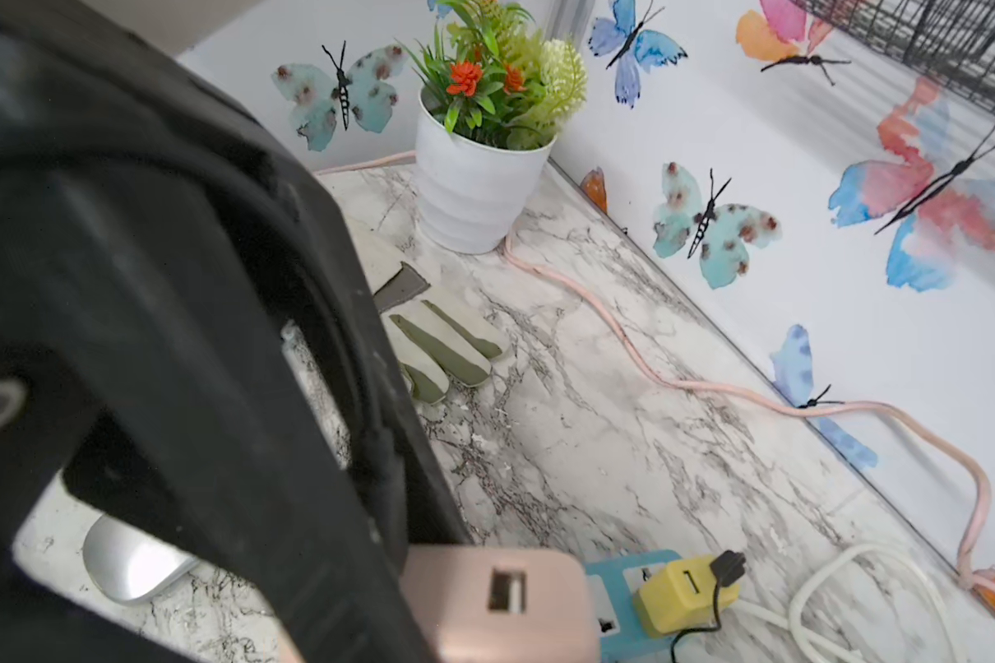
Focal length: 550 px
Question: Is the potted plant's width bigger than 200 mm?
Answer: No

Question: From the camera, how far is the potted plant? Answer in mm.
Answer: 439 mm

Question: Give me the longest visible dimension of the yellow charger. Answer in mm.
Answer: 58 mm

Question: need distance the potted plant at (502,80) to the yellow charger at (673,600)
Answer in mm.
Answer: 375 mm

